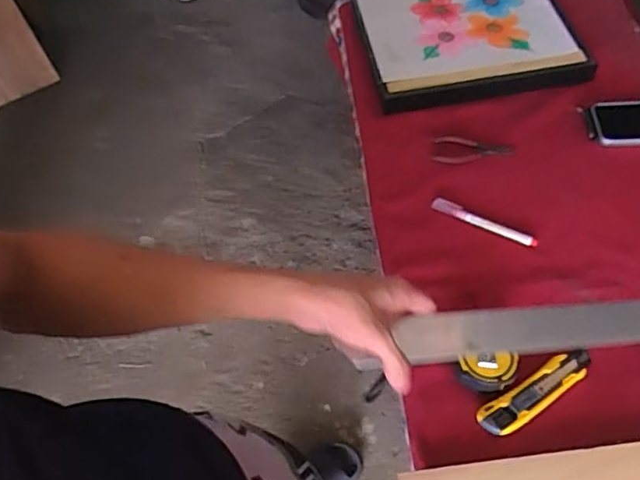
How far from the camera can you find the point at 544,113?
0.812 metres

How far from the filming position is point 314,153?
6.171ft

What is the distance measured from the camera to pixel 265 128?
1.990 metres

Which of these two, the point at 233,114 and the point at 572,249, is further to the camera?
the point at 233,114

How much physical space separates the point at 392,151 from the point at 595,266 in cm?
31.0

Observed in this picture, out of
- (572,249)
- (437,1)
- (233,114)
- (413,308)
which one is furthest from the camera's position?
(233,114)

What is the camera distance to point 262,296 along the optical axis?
41.4 centimetres

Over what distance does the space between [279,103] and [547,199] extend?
4.799 feet

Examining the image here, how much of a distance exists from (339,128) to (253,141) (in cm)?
30.6

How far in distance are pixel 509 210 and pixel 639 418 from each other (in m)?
0.288

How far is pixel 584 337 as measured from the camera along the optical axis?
1.538 feet

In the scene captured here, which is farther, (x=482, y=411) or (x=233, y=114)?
(x=233, y=114)

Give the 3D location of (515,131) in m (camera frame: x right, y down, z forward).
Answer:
(0.284, -0.157, 0.797)

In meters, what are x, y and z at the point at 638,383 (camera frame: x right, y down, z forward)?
(0.337, 0.152, 0.576)

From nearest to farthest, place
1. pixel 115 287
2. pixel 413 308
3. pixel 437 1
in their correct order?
1. pixel 115 287
2. pixel 413 308
3. pixel 437 1

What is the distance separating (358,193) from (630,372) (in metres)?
1.229

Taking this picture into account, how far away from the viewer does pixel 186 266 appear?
400 mm

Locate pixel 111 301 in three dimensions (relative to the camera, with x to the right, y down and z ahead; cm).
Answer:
(-15.0, 4.4, 39.9)

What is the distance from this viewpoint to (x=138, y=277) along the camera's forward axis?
39.5 centimetres

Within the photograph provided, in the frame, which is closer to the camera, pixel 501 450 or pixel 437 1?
pixel 501 450

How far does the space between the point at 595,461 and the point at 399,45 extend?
0.640 meters

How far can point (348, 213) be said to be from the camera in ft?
5.694

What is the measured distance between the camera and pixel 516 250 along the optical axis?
69.7 centimetres
